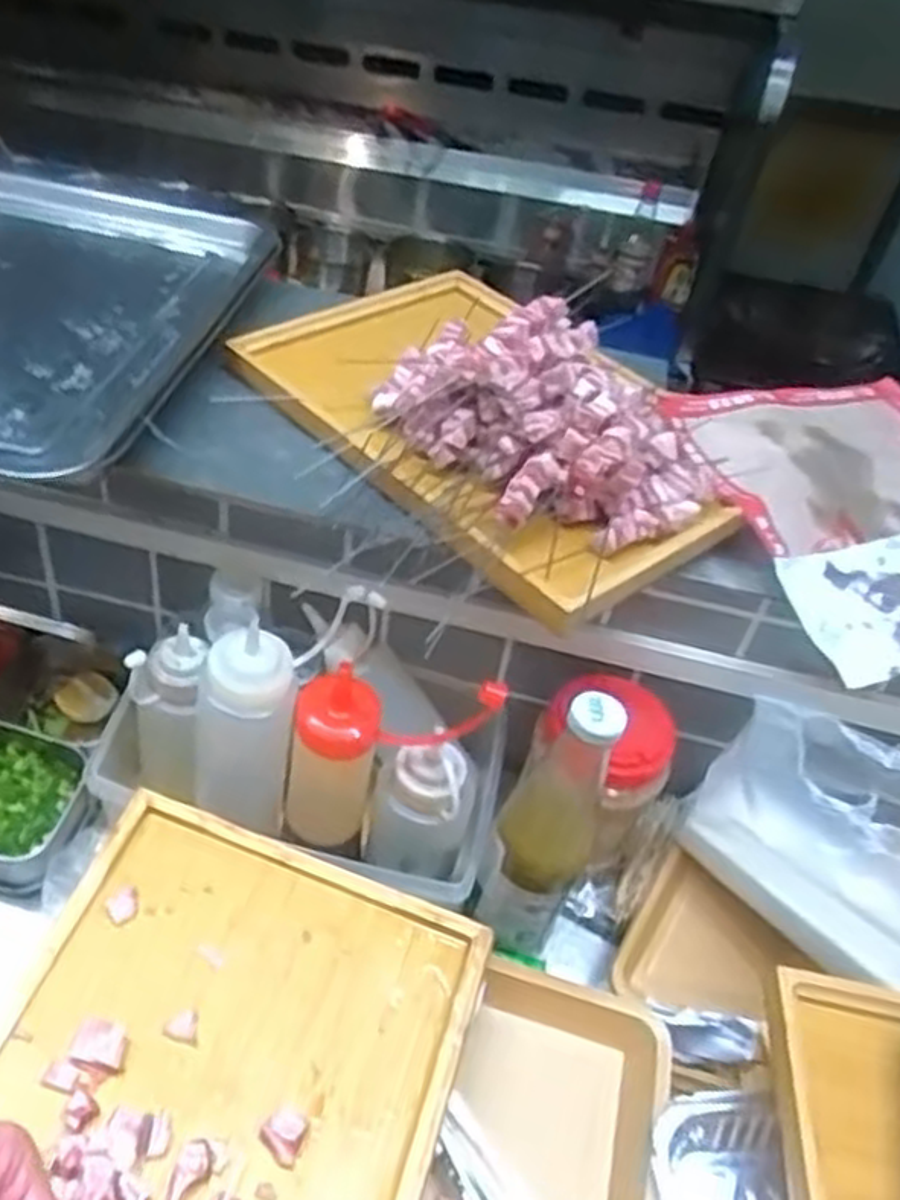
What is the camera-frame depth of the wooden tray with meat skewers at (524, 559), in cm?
72.6
